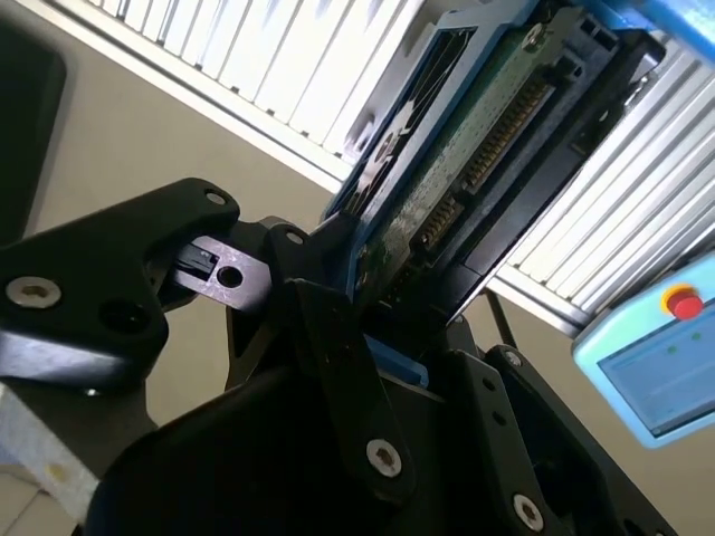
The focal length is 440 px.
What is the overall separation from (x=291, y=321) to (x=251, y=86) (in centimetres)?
41.7

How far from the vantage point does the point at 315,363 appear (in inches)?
3.07

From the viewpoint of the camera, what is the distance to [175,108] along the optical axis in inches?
50.05

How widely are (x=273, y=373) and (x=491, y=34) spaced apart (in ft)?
0.33

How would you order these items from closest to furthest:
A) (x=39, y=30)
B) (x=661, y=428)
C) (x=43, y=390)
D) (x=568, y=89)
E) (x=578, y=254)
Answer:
(x=43, y=390)
(x=568, y=89)
(x=578, y=254)
(x=661, y=428)
(x=39, y=30)

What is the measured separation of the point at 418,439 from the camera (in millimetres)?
83

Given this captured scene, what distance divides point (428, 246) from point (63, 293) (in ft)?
0.26

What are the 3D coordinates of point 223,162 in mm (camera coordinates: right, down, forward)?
(-396, -312, 1332)

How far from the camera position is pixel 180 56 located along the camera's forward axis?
439 millimetres

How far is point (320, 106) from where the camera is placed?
44.9cm

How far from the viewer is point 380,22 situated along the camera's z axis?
1.333 ft

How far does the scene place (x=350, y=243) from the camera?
0.459 ft

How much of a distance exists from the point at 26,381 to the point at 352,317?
0.06 metres

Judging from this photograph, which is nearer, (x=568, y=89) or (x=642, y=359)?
(x=568, y=89)

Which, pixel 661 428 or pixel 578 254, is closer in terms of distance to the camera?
pixel 578 254

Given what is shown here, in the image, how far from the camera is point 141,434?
0.06 metres

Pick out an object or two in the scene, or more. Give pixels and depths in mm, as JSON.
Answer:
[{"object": "teach pendant", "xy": [654, 356], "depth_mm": 502}]

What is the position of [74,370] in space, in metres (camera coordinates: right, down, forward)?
(-0.041, 0.015, 0.064)
